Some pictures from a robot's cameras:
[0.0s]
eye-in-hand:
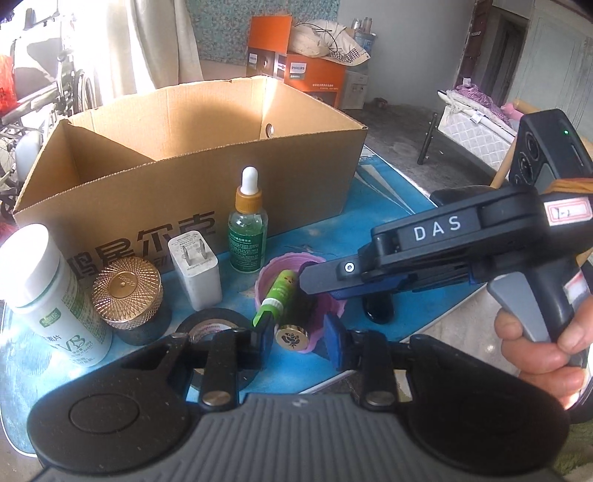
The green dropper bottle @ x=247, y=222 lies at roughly 0.215 m from the camera.
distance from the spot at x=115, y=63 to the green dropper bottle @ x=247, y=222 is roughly 1.269 m
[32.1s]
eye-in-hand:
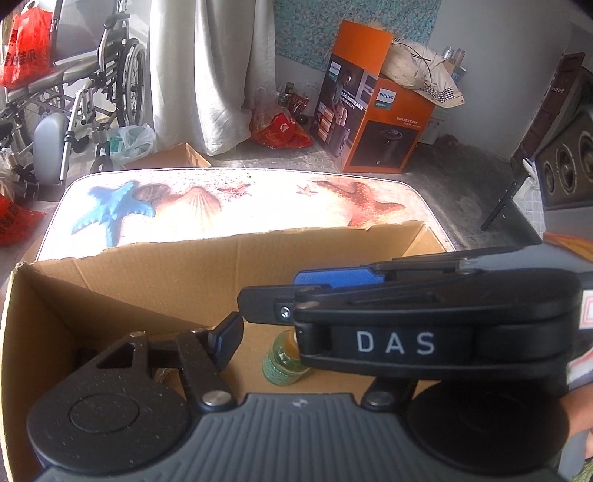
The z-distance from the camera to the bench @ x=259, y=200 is 0.374 m.
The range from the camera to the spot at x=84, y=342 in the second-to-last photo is 0.150 m.
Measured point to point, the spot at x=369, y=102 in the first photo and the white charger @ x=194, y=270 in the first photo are 2.861 m apart.
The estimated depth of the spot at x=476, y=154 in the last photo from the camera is 2.399 m.
